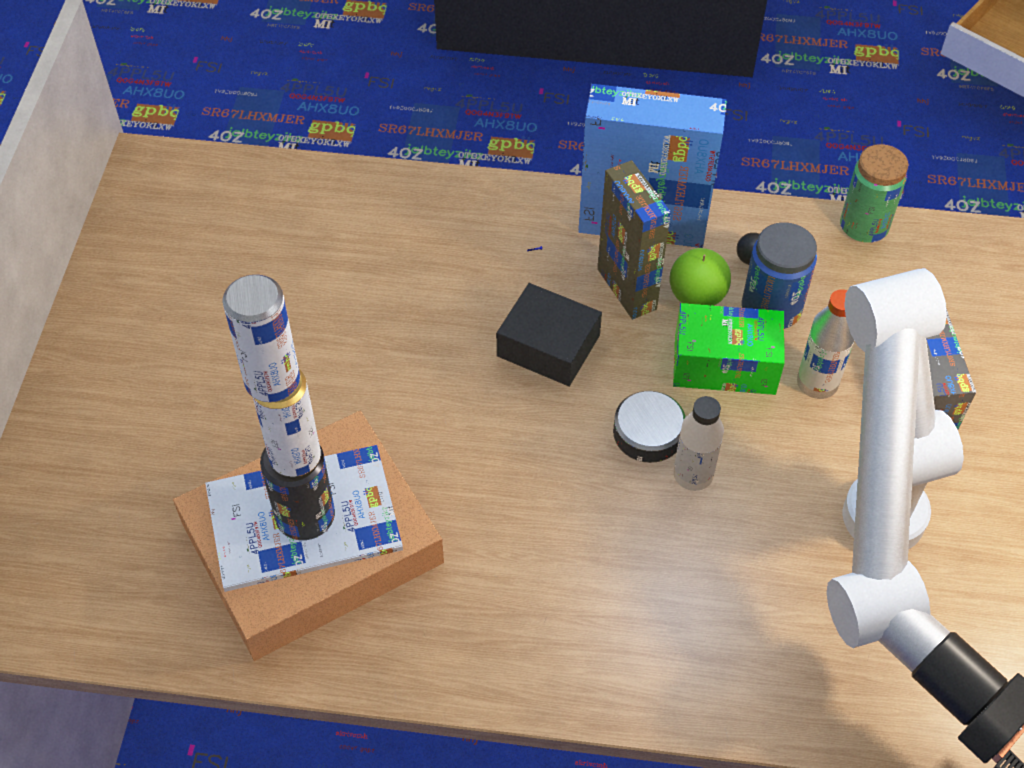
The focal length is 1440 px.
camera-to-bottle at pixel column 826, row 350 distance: 5.5 feet
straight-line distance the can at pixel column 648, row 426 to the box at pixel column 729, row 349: 0.4 feet
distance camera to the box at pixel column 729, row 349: 5.6 feet
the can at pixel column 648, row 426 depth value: 5.5 feet
